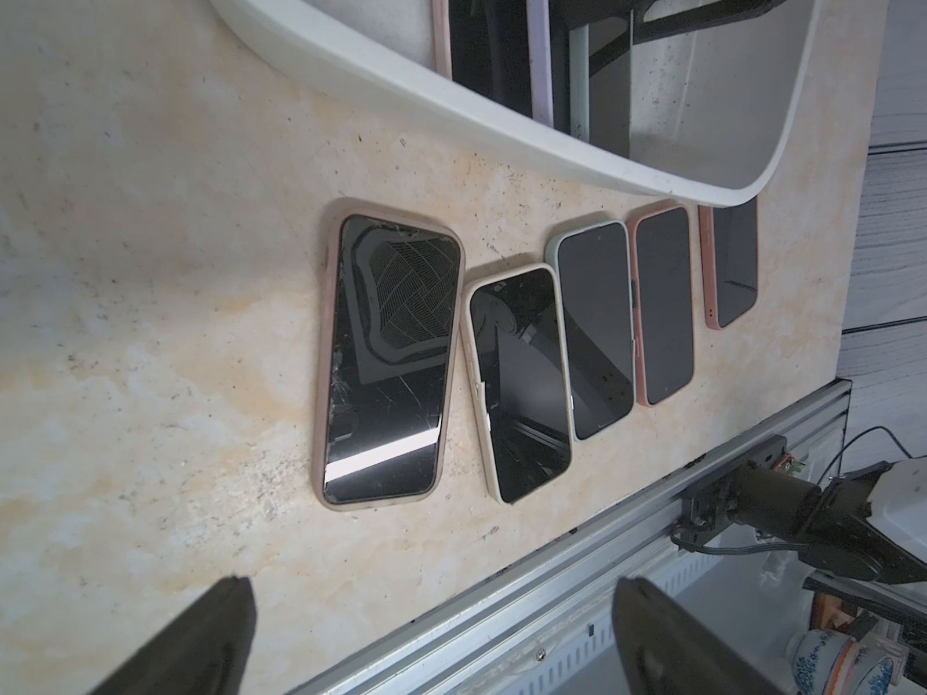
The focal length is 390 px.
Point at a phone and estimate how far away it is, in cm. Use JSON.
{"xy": [394, 257], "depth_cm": 21.0}
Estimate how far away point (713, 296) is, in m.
0.357
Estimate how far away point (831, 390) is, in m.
0.531
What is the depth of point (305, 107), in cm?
18.4
